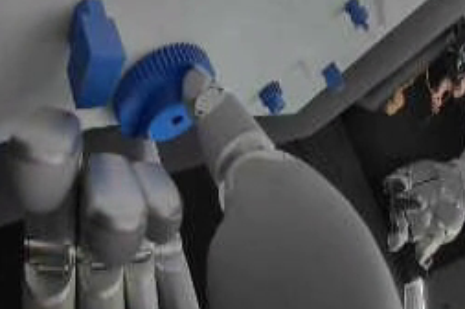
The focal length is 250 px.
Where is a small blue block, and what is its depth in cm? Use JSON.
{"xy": [98, 50], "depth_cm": 6.5}
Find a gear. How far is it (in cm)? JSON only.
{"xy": [158, 91], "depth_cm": 12.6}
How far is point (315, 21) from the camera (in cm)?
15.5
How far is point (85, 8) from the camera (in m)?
0.070
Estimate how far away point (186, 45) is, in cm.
12.1
